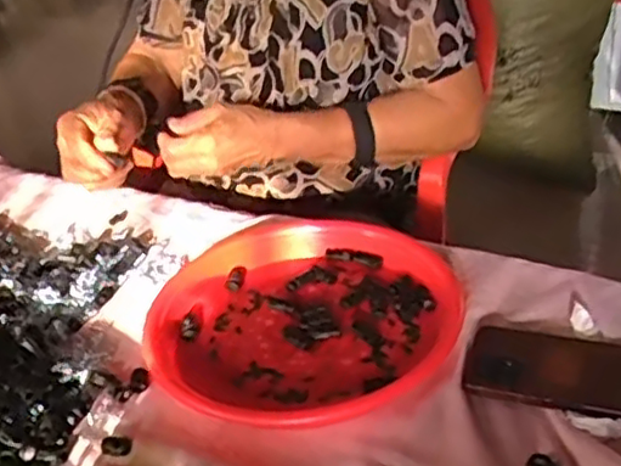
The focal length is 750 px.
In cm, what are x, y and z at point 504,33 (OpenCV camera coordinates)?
(42.6, -43.5, 166.6)

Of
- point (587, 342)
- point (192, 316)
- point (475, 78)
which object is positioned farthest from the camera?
point (475, 78)

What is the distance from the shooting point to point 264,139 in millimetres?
834

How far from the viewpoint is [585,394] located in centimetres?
51.1

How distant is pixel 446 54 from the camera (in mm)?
827

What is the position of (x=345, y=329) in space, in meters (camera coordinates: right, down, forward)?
(0.029, 0.079, 0.610)

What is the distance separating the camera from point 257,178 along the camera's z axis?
929 mm

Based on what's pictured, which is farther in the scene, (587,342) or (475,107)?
(475,107)

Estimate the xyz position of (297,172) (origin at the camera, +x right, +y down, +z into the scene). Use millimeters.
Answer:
(-16, -72, 907)

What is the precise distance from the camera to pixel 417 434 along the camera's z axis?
1.688 feet

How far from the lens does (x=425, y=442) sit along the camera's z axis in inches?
20.03

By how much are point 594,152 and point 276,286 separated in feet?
5.03

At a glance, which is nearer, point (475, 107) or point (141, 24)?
point (475, 107)

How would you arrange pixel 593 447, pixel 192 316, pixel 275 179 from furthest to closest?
pixel 275 179 → pixel 192 316 → pixel 593 447

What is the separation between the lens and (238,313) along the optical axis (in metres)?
0.65

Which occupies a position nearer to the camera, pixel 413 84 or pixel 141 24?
pixel 413 84

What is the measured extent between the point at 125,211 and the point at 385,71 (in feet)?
1.09

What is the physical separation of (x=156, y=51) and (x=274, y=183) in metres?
0.24

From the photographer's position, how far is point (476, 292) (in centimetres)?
63.5

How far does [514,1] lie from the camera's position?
5.187ft

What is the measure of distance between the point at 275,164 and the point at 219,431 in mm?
435

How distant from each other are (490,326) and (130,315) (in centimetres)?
31.6

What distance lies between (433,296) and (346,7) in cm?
36.0
